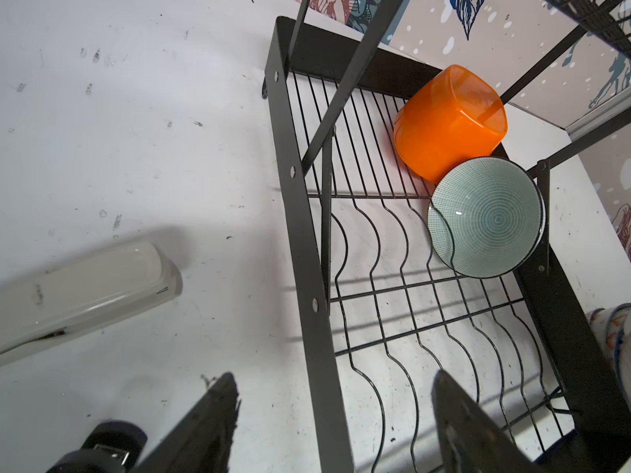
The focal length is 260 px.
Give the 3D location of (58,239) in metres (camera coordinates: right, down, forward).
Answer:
(-0.170, 0.002, 0.190)

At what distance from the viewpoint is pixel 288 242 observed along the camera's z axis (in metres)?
0.244

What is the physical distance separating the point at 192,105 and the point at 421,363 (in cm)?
31.5

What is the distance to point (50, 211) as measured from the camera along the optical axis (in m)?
0.194

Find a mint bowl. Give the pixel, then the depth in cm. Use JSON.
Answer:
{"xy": [485, 217], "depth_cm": 26.7}

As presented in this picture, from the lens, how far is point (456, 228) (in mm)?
288

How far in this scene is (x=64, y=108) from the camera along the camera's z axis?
221 mm

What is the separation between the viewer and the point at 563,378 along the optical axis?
0.268 metres

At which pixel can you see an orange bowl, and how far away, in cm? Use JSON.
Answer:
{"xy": [447, 122], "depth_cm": 26.2}

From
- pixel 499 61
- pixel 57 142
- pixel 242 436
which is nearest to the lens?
pixel 242 436

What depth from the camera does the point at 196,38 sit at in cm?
29.5

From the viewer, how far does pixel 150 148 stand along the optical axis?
0.766 feet

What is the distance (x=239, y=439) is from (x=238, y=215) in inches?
6.07

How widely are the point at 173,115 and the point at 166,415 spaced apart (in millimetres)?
225

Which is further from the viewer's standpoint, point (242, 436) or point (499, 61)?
point (499, 61)

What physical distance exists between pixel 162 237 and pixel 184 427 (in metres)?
0.168

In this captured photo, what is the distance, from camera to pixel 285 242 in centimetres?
24.4

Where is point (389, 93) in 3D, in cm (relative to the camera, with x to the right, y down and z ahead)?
(10.1, -18.1, 34.8)

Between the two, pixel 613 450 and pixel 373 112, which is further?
pixel 373 112
